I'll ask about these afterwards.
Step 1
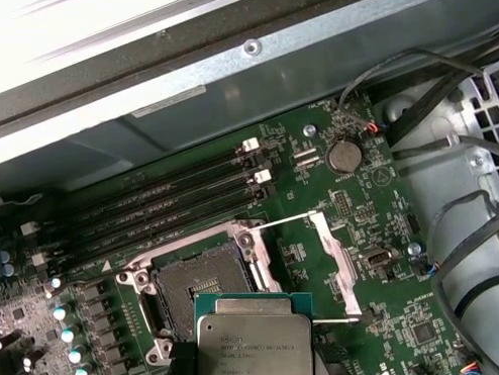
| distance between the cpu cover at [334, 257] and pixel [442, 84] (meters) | 0.135 |
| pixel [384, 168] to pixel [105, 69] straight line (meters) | 0.200 |
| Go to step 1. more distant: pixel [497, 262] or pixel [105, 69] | pixel [497, 262] |
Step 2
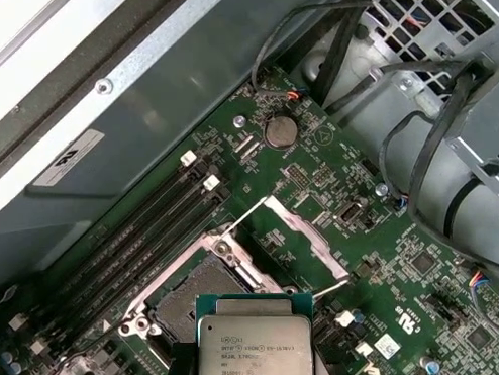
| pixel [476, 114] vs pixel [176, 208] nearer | pixel [476, 114] |
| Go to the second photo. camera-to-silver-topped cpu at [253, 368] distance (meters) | 0.142 |
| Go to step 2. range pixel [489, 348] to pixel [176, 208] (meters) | 0.218 |
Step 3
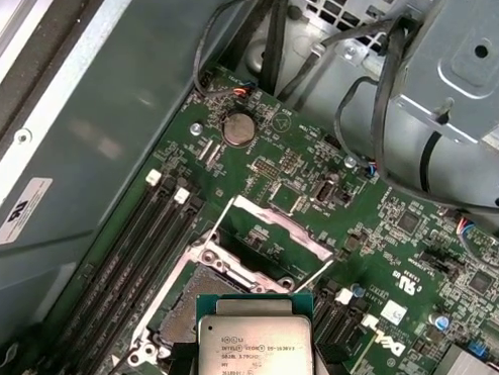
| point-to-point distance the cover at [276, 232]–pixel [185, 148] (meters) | 0.080 |
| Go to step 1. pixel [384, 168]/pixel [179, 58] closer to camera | pixel [179, 58] |
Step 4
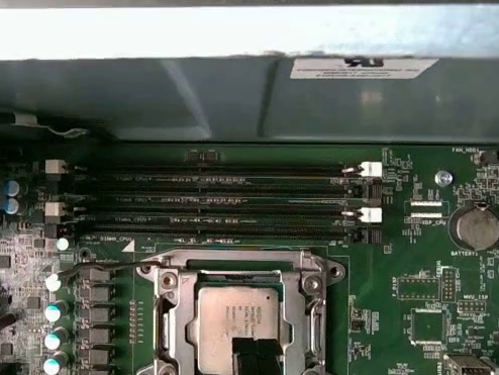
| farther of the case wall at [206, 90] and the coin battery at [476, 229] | coin battery |
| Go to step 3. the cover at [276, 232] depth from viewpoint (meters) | 0.258 |
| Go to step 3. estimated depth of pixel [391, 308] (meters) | 0.258 |
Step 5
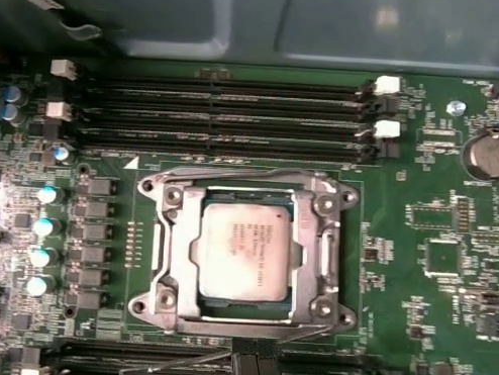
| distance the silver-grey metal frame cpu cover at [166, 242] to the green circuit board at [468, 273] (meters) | 0.140 |
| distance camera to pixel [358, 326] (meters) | 0.185 |
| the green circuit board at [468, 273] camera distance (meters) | 0.191 |
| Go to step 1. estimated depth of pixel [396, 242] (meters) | 0.262 |
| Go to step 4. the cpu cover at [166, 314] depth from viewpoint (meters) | 0.192 |
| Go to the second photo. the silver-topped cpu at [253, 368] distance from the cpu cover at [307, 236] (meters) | 0.126 |
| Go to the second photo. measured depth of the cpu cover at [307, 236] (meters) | 0.258 |
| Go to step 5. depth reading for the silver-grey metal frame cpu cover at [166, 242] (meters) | 0.179 |
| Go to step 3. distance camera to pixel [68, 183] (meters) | 0.170 |
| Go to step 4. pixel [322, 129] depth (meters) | 0.175 |
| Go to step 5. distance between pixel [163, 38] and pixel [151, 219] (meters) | 0.086 |
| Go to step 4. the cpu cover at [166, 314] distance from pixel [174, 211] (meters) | 0.051 |
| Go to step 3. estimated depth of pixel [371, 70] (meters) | 0.277 |
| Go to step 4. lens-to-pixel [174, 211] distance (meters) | 0.199 |
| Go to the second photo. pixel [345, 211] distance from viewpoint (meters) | 0.248 |
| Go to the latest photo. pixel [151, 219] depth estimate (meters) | 0.185 |
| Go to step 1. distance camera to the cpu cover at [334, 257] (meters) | 0.260 |
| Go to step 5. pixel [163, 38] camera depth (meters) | 0.186 |
